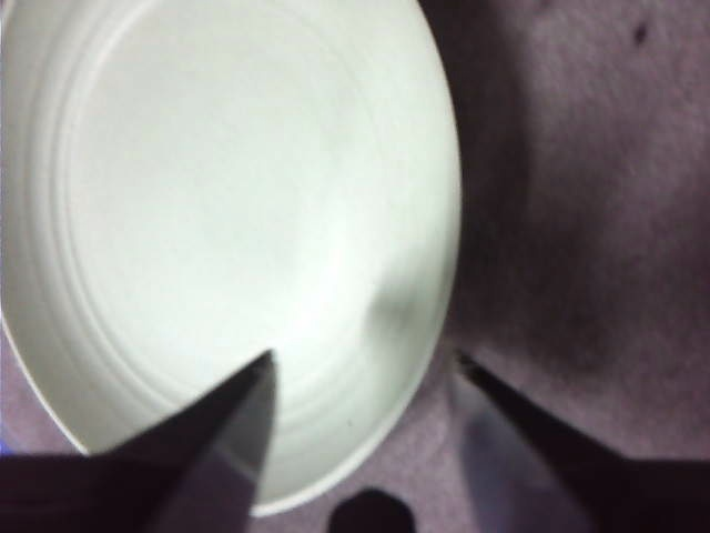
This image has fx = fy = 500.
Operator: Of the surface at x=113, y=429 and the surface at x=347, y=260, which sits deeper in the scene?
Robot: surface at x=113, y=429
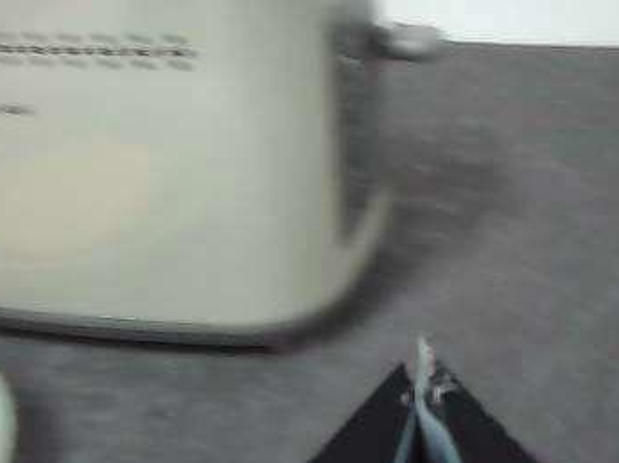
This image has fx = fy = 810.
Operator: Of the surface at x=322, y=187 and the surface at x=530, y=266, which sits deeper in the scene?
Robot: surface at x=530, y=266
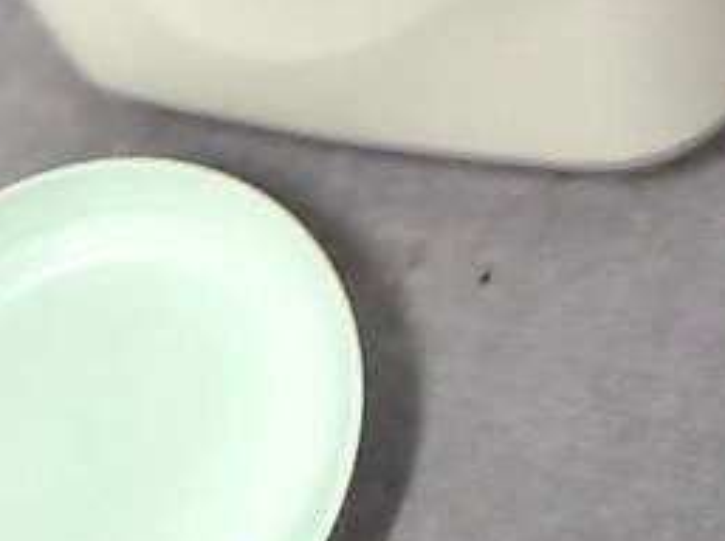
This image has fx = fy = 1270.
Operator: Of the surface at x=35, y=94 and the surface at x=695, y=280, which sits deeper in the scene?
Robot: surface at x=35, y=94
